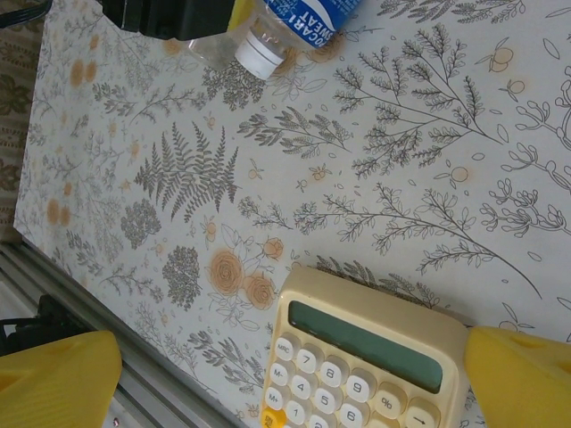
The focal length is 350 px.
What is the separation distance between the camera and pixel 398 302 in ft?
0.679

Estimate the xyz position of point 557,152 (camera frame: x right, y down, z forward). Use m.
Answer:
(0.140, -0.032, 0.179)

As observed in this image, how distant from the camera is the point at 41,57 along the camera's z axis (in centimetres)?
55.5

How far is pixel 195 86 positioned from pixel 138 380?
1.048ft

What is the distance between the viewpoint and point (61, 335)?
42.6 cm

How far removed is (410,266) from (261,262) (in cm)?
12.0

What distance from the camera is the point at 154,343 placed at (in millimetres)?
362

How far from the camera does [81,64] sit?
0.477 meters

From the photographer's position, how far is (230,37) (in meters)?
0.296

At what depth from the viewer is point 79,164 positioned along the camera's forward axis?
469 mm

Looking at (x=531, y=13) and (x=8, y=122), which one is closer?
(x=531, y=13)

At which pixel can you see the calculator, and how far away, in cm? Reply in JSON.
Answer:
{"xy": [366, 358], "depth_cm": 21.2}

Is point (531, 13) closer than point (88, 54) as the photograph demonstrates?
Yes

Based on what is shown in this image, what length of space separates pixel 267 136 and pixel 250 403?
0.222 m

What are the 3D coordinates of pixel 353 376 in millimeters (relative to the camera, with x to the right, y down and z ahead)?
(40, 99, 210)

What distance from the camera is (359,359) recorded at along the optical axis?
0.703 feet

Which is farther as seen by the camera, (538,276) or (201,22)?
(201,22)

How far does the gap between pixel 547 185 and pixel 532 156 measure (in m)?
0.017
